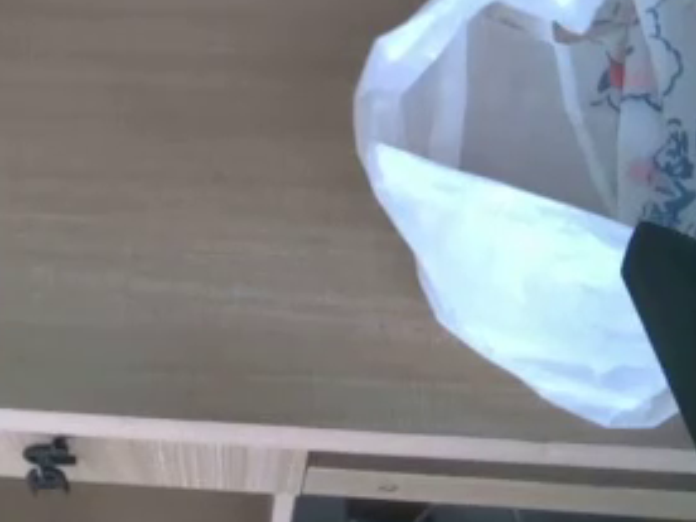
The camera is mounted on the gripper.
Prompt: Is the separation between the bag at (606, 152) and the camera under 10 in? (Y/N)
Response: N

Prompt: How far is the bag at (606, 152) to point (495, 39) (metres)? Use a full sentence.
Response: In the real scene, the bag at (606, 152) and point (495, 39) are separated by 0.109 m, point to point.

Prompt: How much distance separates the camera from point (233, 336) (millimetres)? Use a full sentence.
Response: Relative to the camera, point (233, 336) sits at a depth of 465 mm.

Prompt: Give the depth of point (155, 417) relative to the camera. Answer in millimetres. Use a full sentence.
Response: The camera is separated from point (155, 417) by 429 mm.

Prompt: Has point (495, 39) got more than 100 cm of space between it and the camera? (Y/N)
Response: N

